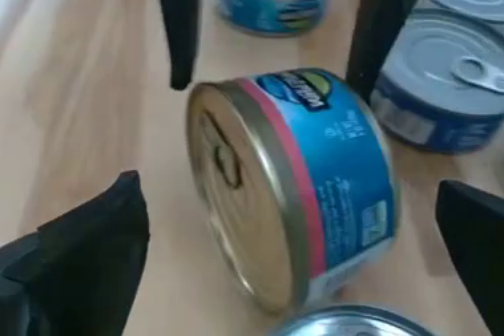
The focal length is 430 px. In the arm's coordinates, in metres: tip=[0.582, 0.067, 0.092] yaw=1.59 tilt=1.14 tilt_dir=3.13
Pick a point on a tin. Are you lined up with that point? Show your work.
Tin: pixel (293, 186)
Going straight down, the gripper lands at: (293, 235)
Gap right in the picture ≈ -0.001 m
Gap up in the picture ≈ 0.010 m
Picture right, in the arm's axes = (cos(yaw), sin(yaw)) = (cos(1.59), sin(1.59)) = (-0.019, 1.000)
Picture up, in the arm's axes = (-sin(yaw), cos(yaw)) = (-1.000, -0.019)
Move = gap right · picture right + gap up · picture up = -0.001 · (-0.019, 1.000) + 0.010 · (-1.000, -0.019) = (-0.010, -0.001) m
Target = tip + move = (0.582, 0.067) + (-0.010, -0.001) = (0.572, 0.066) m
Length of the move = √((-0.010)² + (-0.001)²) = 0.010 m
Lined up (within 0.02 m)? 0.010 < 0.02, so yes
